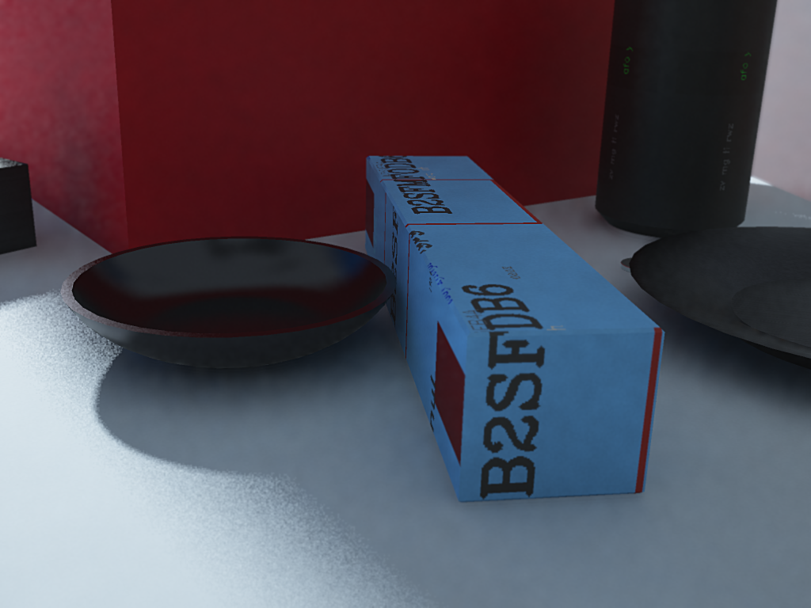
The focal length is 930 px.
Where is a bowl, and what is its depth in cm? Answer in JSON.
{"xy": [229, 298], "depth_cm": 30.8}
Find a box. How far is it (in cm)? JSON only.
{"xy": [511, 337], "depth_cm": 18.7}
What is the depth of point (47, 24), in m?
0.385
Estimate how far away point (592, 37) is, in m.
0.462
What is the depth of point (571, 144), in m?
0.475
